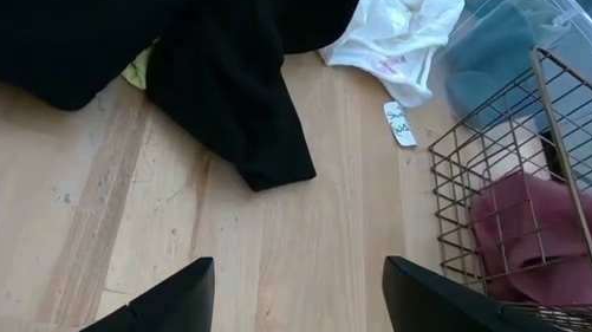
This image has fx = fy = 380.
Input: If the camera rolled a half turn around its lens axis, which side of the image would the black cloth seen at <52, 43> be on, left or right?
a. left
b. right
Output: b. right
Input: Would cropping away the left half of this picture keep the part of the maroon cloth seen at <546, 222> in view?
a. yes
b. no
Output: a. yes
